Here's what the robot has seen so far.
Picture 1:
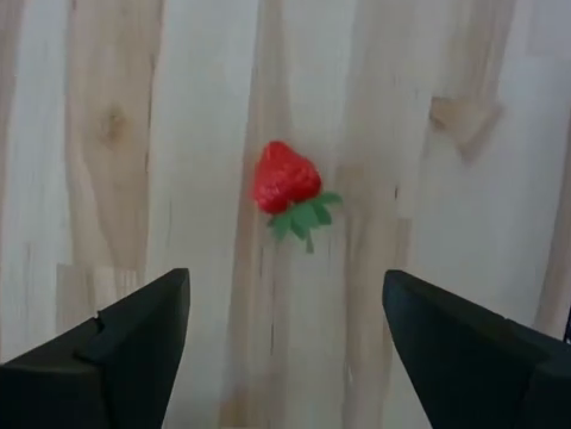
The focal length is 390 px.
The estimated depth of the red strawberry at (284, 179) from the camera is 170 millimetres.
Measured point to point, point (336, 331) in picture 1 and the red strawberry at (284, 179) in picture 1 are 93 millimetres apart.
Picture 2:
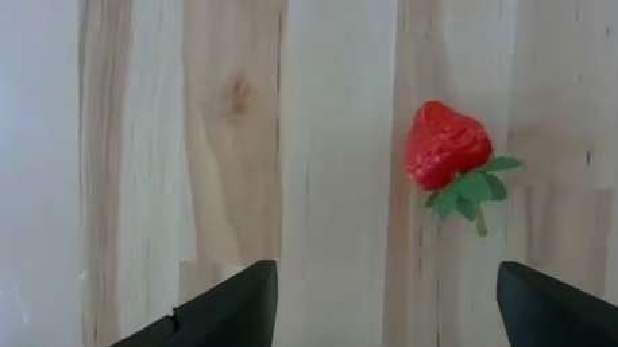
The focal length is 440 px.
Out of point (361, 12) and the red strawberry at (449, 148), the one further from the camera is point (361, 12).
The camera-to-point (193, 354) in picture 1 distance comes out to 199 millimetres.
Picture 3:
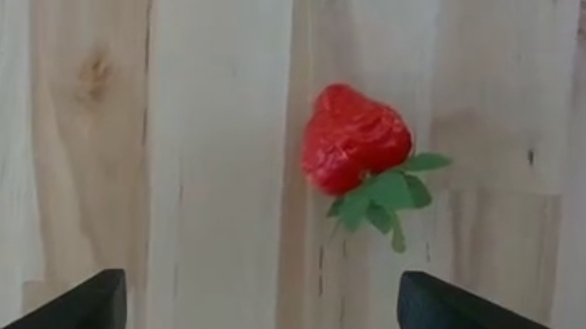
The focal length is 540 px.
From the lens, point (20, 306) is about 175 millimetres away.
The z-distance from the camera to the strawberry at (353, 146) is 158 millimetres.
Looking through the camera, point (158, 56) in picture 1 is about 177 millimetres away.
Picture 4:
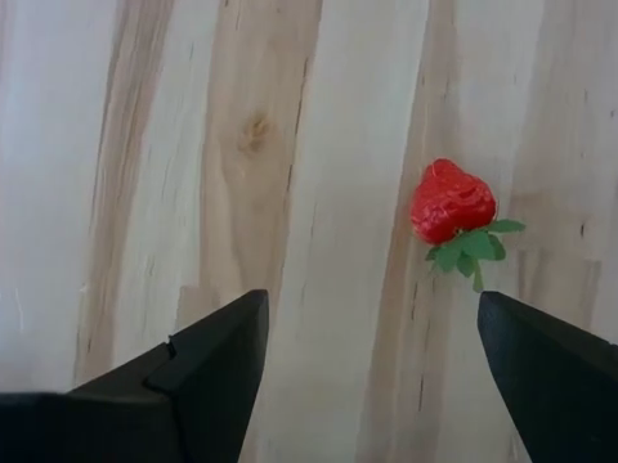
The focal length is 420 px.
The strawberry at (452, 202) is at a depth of 150 millimetres.
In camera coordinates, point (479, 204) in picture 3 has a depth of 188 millimetres.
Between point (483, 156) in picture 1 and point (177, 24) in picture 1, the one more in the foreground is point (177, 24) in picture 1.
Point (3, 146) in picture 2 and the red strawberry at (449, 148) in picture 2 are 187 millimetres apart.
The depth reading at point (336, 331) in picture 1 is 211 millimetres.
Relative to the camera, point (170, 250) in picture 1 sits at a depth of 191 millimetres.
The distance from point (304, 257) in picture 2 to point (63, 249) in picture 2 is 107 millimetres.
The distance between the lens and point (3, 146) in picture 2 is 200 millimetres.
